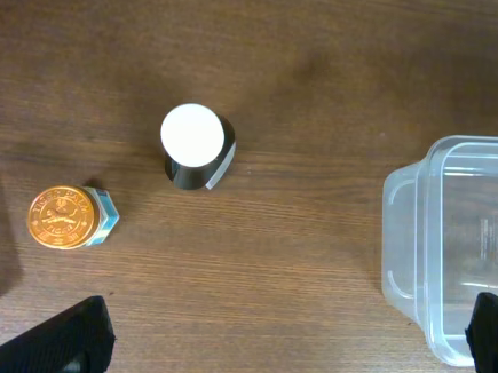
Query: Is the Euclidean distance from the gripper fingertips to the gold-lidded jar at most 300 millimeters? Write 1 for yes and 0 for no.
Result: 1
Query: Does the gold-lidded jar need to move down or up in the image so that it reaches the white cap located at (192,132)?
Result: Up.
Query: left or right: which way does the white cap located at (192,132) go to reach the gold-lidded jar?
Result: Left.
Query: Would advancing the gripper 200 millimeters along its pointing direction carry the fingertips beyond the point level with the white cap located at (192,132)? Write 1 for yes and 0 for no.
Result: 1
